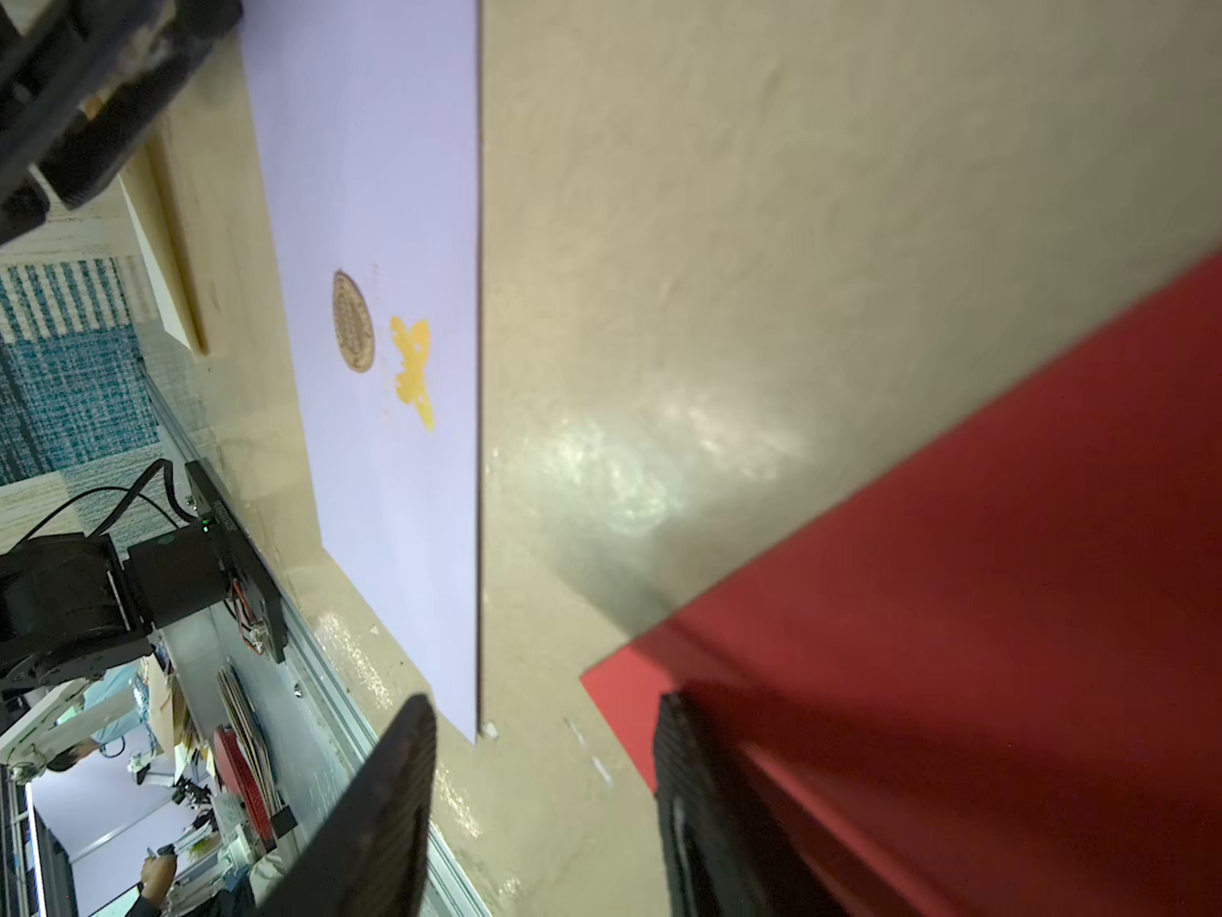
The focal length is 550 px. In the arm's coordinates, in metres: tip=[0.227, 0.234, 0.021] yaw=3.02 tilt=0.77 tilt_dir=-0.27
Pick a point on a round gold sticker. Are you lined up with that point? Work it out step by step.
Round gold sticker: pixel (354, 322)
Spot straight below the gripper: (614, 677)
Gap right in the picture ~ -0.092 m
Gap up in the picture ~ 0.053 m
Picture right, in the arm's axes = (cos(yaw), sin(yaw)) = (cos(3.02), sin(3.02)) = (-0.993, 0.121)
Picture up, in the arm's axes = (-sin(yaw), cos(yaw)) = (-0.121, -0.993)
Move = gap right * picture right + gap up * picture up = -0.092 * (-0.993, 0.121) + 0.053 * (-0.121, -0.993) = (0.085, -0.064) m
Target = tip + move = (0.227, 0.234) + (0.085, -0.064) = (0.312, 0.170) m
Distance to move = sqrt(0.085**2 + (-0.064)**2) = 0.106 m
Lined up (within 0.02 m)? 0.106 >= 0.02, so no
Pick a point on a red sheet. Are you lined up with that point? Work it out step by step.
Red sheet: pixel (1010, 679)
Spot straight below the gripper: (614, 677)
Gap right in the picture ~ 0.053 m
Gap up in the picture ~ 0.039 m
Picture right, in the arm's axes = (cos(yaw), sin(yaw)) = (cos(3.02), sin(3.02)) = (-0.993, 0.121)
Picture up, in the arm's axes = (-sin(yaw), cos(yaw)) = (-0.121, -0.993)
Move = gap right * picture right + gap up * picture up = 0.053 * (-0.993, 0.121) + 0.039 * (-0.121, -0.993) = (-0.057, -0.032) m
Target = tip + move = (0.227, 0.234) + (-0.057, -0.032) = (0.170, 0.202) m
Distance to move = sqrt((-0.057)**2 + (-0.032)**2) = 0.065 m
Lined up (within 0.02 m)? 0.065 >= 0.02, so no
